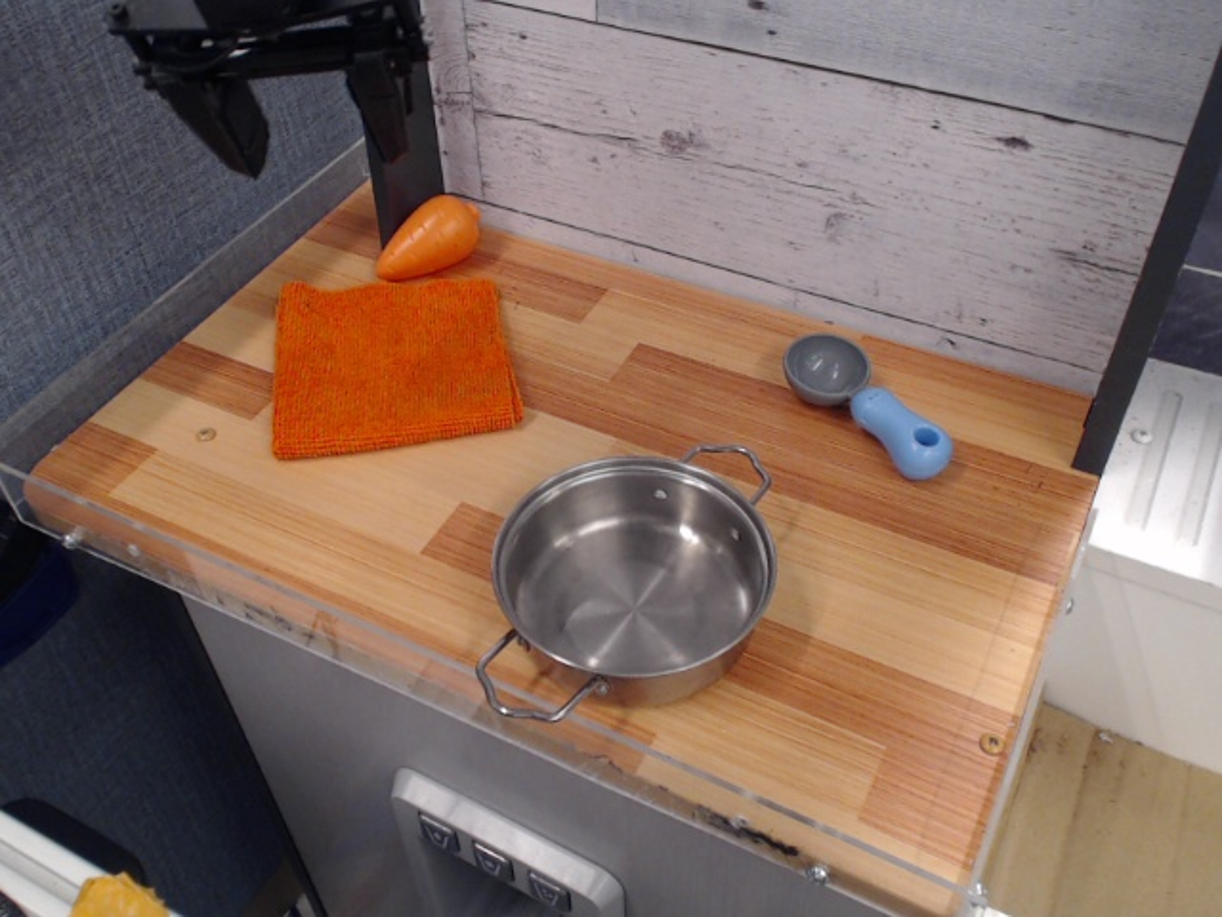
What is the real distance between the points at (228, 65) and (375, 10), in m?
0.055
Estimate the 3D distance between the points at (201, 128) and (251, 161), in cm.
2.3
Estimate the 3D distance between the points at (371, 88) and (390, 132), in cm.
2.1
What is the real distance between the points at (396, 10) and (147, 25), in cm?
8.0
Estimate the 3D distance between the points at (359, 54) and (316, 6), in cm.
1.9
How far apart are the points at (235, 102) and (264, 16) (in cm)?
5.8
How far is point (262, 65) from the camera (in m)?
0.387
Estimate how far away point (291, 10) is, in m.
0.364
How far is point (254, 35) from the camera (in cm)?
36.4
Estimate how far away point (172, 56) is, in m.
0.383
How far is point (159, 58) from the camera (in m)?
0.384
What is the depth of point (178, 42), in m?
0.382
